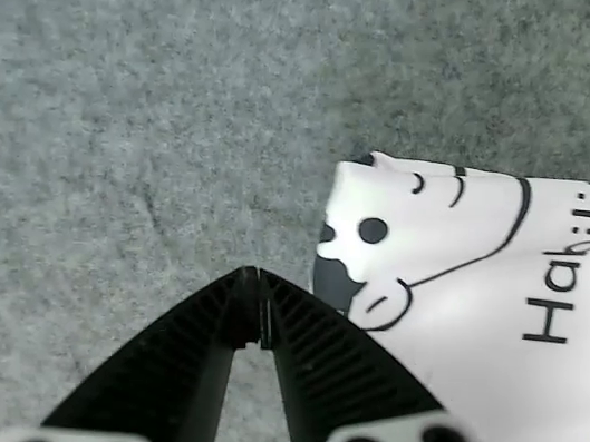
In the actual world, the spot at x=540, y=48 is how far from the spot at x=127, y=323?
A) 9.2cm
B) 4.5cm
C) 18.8cm
Answer: C)
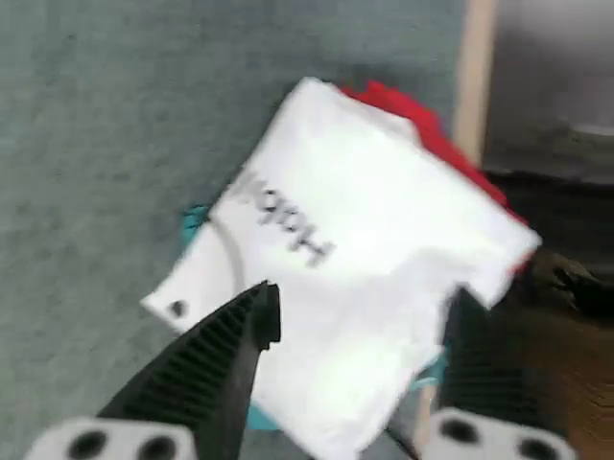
In the actual world, the white shirt at x=365, y=260 is how far from the pale wooden strip at x=477, y=78?
A) 26.7cm
B) 14.5cm
Answer: B)
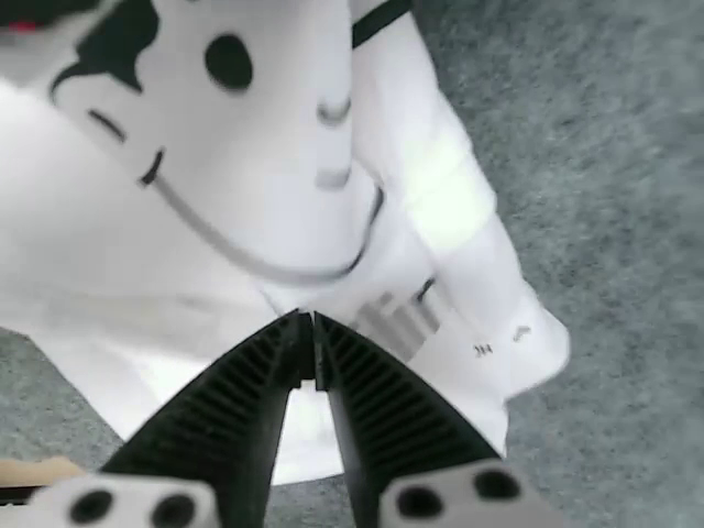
In the actual world, the spot at x=700, y=210 is how far from the spot at x=689, y=155?
A) 7.9cm
B) 1.8cm
C) 16.4cm
D) 3.8cm
Answer: B)
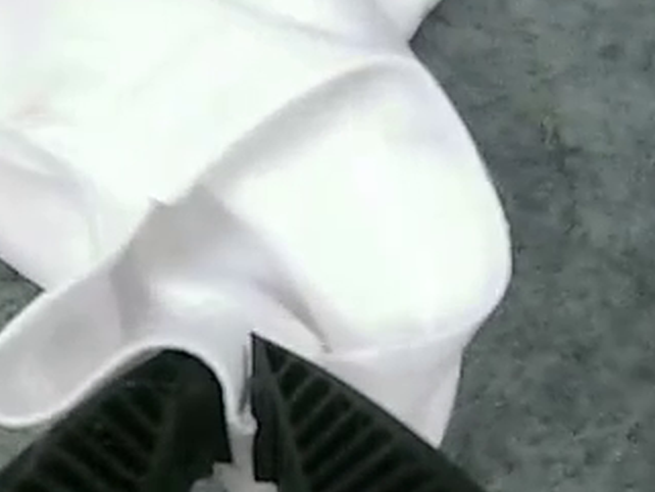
In the actual world, the spot at x=556, y=380 is how far from the white shirt at x=68, y=23?
A) 11.2cm
B) 23.6cm
Answer: A)
